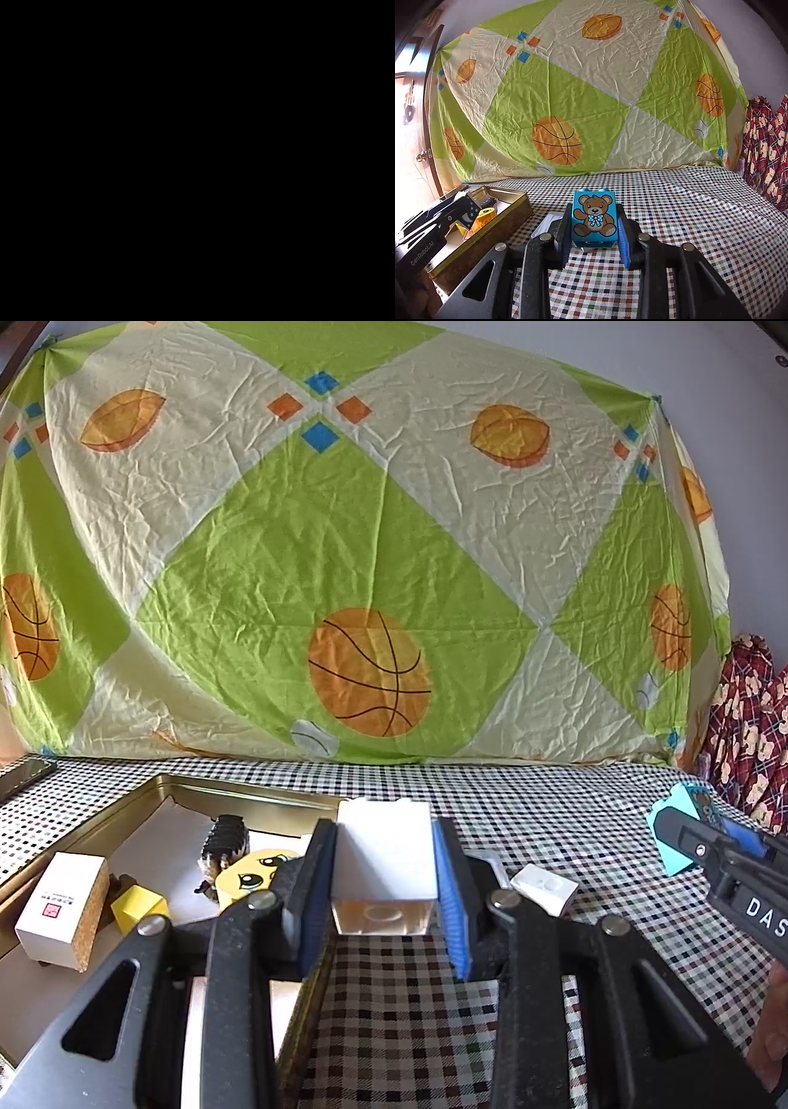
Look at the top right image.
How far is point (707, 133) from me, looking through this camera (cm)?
40 centimetres or so.
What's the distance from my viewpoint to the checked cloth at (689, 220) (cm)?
It's roughly 23 centimetres from the lens.
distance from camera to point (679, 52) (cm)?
Approximately 33 centimetres.
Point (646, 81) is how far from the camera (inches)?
Around 15 inches.
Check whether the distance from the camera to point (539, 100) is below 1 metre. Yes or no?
Yes.
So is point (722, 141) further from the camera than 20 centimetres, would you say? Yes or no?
Yes.
